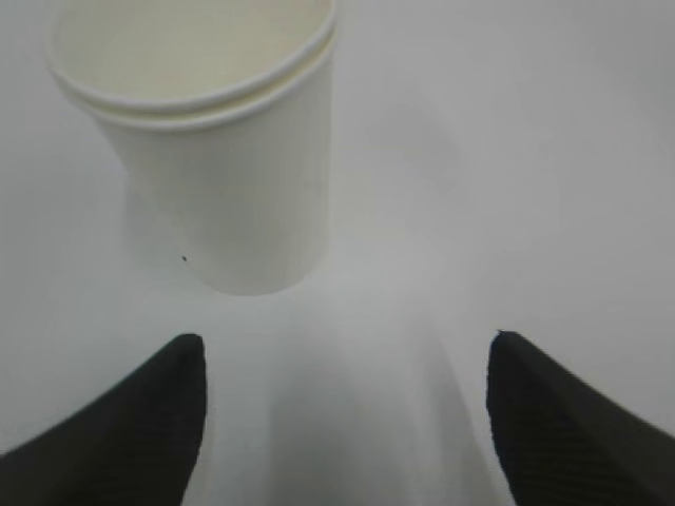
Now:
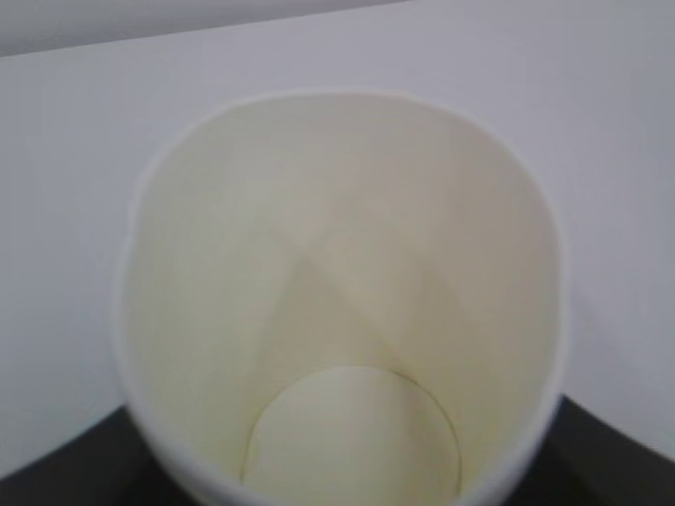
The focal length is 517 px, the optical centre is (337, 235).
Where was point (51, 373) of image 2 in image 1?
[98, 159]
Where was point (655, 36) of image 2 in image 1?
out of view
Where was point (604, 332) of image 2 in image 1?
[488, 135]
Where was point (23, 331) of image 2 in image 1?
[75, 136]
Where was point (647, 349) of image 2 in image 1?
[514, 145]
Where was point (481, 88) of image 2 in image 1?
out of view
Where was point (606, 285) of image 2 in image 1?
[499, 107]
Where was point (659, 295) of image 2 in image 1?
[535, 113]
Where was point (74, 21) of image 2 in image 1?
out of view
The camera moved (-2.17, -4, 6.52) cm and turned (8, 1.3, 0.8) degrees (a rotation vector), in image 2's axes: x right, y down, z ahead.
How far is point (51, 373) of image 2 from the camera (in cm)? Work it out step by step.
Same point in image 1: (98, 159)
Lens distortion: small
Without the rotation = (98, 159) rotated by (-8, -1.3, -0.8) degrees = (86, 235)
Parallax in y = 235 - 373 = -138 px
Pixels from centre = 235 - 235 = 0 px
Depth = (focal length · move down - pixels from centre · move ahead) / parallax = (517 · (-4) - 0 · 6.52) / (-138) = (-2068 - 0) / (-138) = -2068 / (-138) = 15.0 cm
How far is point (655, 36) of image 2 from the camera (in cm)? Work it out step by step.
Same point in image 1: out of view, so can't triangulate
Depth ≈ 30.2 cm
